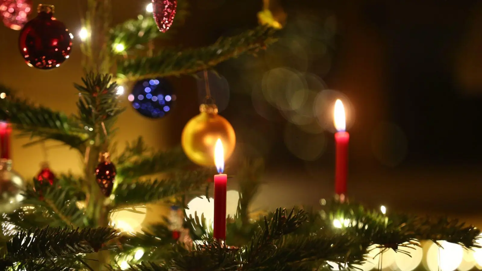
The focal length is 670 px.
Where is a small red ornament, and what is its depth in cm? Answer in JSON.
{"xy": [45, 40], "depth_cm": 70.2}
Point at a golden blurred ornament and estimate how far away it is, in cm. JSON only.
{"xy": [207, 136], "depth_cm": 83.4}
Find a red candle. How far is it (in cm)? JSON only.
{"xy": [219, 193], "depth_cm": 62.3}
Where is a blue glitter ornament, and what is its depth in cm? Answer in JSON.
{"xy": [153, 97], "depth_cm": 85.8}
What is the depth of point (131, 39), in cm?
79.2
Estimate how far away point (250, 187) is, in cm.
81.7
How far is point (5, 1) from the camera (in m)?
0.783
